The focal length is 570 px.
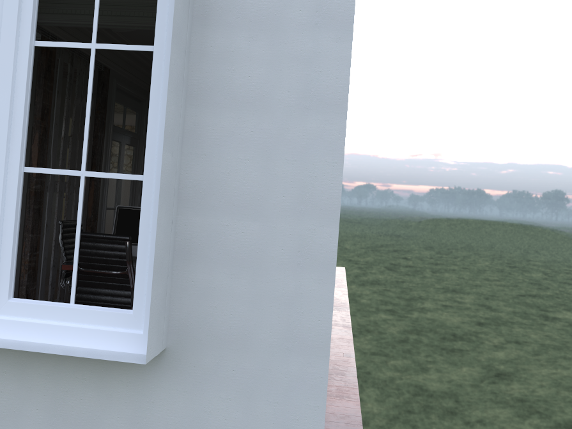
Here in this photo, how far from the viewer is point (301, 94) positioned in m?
2.38

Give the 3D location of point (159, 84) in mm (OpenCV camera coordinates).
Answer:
(-526, -539, 2319)

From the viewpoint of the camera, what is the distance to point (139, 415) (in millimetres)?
2467

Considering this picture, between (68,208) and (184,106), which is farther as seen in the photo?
(68,208)

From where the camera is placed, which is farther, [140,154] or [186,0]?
[140,154]

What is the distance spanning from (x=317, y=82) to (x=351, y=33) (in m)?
0.25

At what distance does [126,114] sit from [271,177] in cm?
558

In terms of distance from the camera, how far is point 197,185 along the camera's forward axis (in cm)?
243

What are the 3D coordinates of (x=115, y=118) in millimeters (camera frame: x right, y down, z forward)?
(-2167, -1217, 7085)

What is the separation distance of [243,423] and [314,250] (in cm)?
79

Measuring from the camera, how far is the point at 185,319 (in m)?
2.44

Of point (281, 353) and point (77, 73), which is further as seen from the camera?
point (77, 73)

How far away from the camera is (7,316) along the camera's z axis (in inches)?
94.2

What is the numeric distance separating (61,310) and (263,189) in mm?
990

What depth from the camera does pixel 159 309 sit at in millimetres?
2308

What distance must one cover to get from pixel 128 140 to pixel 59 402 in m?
5.49

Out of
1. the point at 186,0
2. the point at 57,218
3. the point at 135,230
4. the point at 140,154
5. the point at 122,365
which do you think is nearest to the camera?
the point at 186,0

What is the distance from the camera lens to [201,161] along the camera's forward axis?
7.97ft

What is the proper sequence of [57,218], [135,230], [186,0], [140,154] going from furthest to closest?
[140,154] > [57,218] > [135,230] > [186,0]

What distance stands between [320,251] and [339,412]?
5.96 ft

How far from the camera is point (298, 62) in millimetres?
2386

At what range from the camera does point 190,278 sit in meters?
2.44

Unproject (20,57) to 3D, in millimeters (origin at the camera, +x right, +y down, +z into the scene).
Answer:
(-1139, -672, 2374)
